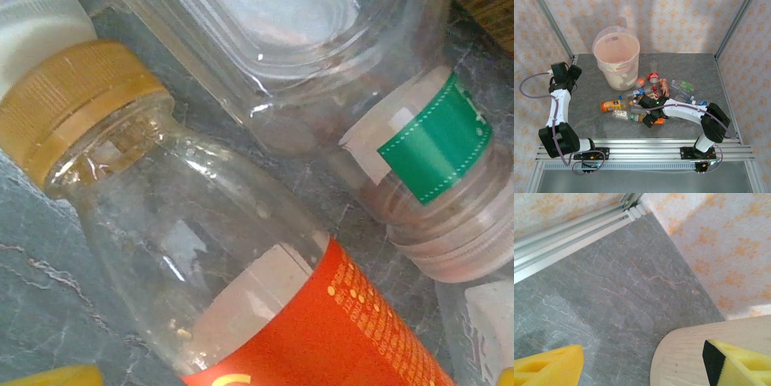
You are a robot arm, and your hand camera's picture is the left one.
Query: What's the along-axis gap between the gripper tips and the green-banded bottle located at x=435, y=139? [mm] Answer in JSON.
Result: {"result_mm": 29}
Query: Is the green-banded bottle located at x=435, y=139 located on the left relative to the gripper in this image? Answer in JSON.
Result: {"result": false}
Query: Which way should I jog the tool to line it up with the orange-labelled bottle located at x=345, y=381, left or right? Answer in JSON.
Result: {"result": "right"}
